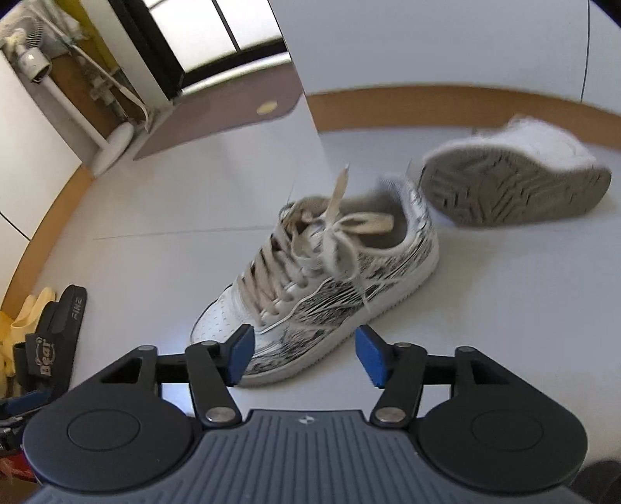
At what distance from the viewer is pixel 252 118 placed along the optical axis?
0.639 m

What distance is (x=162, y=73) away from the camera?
865 millimetres

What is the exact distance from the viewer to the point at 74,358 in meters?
0.408

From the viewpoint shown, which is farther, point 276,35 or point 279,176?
point 276,35

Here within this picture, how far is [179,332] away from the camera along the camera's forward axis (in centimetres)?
36.3

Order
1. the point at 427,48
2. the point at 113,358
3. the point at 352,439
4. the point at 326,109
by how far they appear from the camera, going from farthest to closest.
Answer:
the point at 326,109 > the point at 113,358 > the point at 427,48 > the point at 352,439

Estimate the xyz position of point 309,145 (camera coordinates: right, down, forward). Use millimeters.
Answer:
(1, -217, 497)

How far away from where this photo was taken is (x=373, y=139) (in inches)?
17.94

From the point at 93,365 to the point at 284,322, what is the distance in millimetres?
404

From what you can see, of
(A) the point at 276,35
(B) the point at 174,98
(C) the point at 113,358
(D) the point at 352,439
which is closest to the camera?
(D) the point at 352,439

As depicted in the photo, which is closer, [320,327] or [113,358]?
[320,327]

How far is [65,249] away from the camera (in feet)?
2.186

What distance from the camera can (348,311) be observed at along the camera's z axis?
10.02 inches

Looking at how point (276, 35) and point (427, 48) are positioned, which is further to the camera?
point (276, 35)

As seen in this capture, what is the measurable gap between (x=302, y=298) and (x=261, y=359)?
7.3 cm

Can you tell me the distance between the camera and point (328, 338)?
0.863 feet

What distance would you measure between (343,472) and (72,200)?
3.922ft

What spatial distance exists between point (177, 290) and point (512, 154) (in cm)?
47.2

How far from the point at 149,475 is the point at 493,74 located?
0.511 m

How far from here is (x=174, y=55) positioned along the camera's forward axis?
2.652 feet

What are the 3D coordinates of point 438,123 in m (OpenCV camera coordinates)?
(0.223, -0.242, 0.417)

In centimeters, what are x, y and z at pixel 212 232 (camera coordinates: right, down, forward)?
(-15.5, -5.2, 44.7)

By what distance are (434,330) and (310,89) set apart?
0.406 metres
